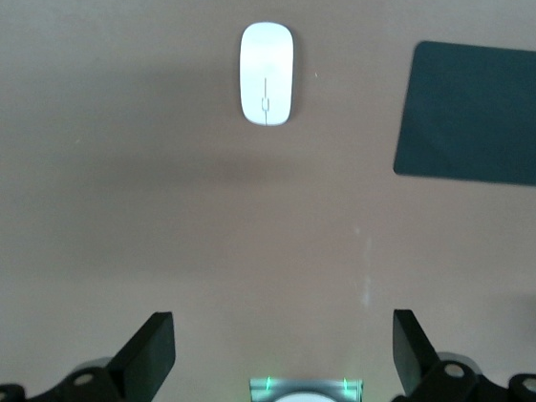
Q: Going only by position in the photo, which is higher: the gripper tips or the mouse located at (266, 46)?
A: In the photo, the mouse located at (266, 46) appears higher than the gripper tips.
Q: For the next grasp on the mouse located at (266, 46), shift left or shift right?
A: From what I can see, left.
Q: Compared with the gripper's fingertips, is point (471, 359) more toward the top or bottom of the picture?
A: Point (471, 359) is closer to the bottom edge than the gripper's fingertips.
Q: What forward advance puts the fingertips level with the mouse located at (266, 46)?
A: 10.1in ahead.
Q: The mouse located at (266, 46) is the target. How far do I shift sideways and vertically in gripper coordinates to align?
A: It's 1.4in to the left and 7.2in up in the gripper's frame.
